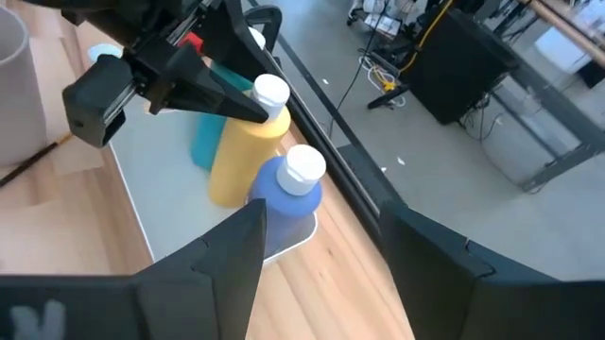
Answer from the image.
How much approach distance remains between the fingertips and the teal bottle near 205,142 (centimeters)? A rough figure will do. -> 22 centimeters
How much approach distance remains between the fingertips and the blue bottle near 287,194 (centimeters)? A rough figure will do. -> 9 centimeters
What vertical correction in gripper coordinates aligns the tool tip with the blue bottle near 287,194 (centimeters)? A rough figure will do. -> 3 centimeters down
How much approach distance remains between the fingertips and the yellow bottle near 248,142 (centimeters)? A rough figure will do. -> 14 centimeters
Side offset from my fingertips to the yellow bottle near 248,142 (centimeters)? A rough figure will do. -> 5 centimeters left
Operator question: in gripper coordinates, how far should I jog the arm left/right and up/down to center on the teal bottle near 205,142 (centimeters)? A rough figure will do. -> 11 centimeters left, 3 centimeters down
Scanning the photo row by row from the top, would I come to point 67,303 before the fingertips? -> No
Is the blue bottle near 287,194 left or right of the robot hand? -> Left
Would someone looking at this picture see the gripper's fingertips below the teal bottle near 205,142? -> Yes
